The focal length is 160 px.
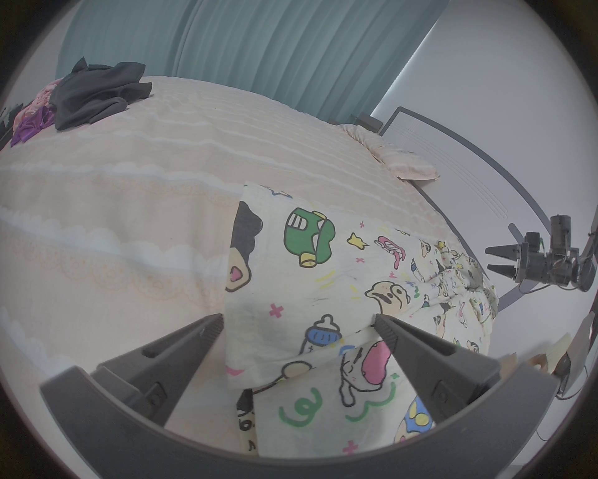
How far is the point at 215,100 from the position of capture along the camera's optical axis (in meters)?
0.35

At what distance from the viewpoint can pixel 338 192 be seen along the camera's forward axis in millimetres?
228

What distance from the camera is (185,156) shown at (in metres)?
0.14

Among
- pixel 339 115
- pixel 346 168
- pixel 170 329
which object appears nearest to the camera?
pixel 170 329

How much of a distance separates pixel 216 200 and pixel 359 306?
129mm

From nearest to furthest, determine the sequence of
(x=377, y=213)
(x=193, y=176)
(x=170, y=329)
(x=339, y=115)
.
(x=170, y=329)
(x=193, y=176)
(x=377, y=213)
(x=339, y=115)

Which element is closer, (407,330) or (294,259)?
(407,330)

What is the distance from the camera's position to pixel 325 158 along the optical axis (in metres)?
0.32

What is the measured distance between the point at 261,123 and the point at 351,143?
2.041ft

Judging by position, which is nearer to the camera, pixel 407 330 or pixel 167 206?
pixel 407 330

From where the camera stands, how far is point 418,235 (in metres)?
0.29

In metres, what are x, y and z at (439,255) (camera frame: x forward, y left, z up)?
(0.256, -0.283, -0.032)

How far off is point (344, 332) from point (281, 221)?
80 millimetres

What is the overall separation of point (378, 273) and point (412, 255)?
106 mm

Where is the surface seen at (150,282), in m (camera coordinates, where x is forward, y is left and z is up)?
(0.065, 0.077, -0.022)

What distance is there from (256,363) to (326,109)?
68.36 inches

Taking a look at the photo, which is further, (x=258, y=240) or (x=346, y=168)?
(x=346, y=168)

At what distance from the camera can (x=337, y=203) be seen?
0.20 meters

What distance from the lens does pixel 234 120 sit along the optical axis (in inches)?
10.41

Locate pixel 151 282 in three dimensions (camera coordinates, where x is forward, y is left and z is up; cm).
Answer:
(6.5, 7.7, -2.2)

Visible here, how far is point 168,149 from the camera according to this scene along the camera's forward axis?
0.13 m

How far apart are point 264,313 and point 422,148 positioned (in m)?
1.30

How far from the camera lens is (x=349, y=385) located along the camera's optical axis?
0.06m
